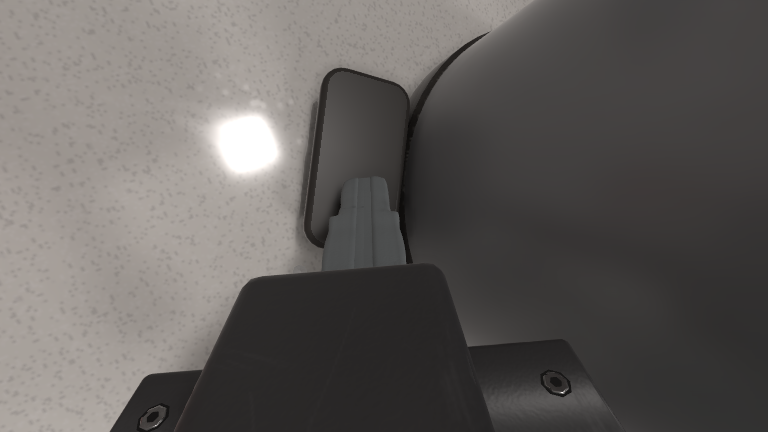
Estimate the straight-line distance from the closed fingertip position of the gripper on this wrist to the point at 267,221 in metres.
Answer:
0.059

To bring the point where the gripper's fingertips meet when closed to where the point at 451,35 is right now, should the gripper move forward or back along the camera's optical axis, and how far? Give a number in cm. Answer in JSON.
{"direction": "forward", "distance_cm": 6.4}

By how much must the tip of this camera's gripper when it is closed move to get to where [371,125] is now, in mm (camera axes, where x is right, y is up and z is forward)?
(3, 36, 6)

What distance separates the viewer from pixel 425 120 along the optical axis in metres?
0.180

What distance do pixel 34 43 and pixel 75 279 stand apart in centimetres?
10.4

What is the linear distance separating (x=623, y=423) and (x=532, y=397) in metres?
0.085

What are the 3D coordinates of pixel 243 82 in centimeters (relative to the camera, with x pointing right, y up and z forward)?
(-7.6, 7.2, 17.7)

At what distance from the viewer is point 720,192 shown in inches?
2.55

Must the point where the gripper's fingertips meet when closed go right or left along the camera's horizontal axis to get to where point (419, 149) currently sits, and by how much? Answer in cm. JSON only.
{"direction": "right", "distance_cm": 2.8}

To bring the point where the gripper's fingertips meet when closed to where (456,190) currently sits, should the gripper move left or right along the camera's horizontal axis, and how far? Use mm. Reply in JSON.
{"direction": "right", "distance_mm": 41}

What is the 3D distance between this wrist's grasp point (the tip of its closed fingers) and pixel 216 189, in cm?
7.8

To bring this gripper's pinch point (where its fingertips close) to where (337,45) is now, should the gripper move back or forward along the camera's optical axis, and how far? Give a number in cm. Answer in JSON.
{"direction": "forward", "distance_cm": 3.0}

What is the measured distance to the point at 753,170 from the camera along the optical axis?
0.060m

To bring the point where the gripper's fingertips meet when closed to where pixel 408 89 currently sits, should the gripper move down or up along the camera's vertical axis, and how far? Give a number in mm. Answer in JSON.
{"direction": "up", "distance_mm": 72}

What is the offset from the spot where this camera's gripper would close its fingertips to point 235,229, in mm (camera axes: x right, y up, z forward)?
(-70, -19, 7)

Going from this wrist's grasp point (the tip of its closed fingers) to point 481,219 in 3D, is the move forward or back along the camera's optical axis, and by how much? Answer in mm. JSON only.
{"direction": "back", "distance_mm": 40}

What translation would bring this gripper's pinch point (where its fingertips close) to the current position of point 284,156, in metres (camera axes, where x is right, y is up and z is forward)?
(-0.047, 0.022, 0.017)

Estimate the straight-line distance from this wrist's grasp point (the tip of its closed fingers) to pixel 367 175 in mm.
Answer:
11

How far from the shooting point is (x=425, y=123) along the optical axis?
0.178 meters

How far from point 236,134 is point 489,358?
0.546 ft
